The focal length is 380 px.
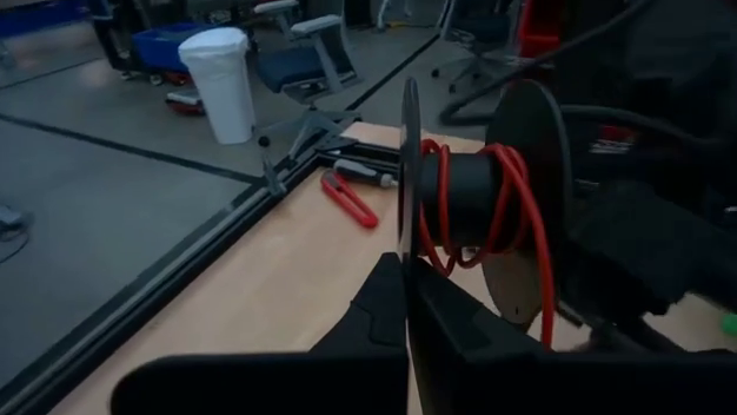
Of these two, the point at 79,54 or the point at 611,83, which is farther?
the point at 79,54

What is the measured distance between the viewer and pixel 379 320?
0.068 m

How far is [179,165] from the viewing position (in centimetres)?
234.8

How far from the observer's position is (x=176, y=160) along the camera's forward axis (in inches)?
94.12

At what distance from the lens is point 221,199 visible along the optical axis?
202.5 cm

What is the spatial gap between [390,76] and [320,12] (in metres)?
1.378

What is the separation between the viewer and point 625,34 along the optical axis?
0.230 metres

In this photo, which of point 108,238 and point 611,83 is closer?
point 611,83

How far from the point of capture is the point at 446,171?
12.1cm

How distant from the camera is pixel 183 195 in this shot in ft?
6.826

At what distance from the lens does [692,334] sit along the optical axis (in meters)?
0.371

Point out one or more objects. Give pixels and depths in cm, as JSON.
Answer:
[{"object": "dark spool", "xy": [467, 206], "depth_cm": 11.9}]

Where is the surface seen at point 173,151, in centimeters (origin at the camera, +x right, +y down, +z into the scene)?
(-127.2, -36.5, 249.6)

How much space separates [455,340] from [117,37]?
4490 millimetres

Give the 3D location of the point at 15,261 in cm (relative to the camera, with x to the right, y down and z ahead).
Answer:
(-160.9, 24.5, 174.5)

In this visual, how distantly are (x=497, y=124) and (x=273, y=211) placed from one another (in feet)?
1.566

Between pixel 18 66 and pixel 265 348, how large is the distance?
5.474m

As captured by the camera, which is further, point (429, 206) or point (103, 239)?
point (103, 239)
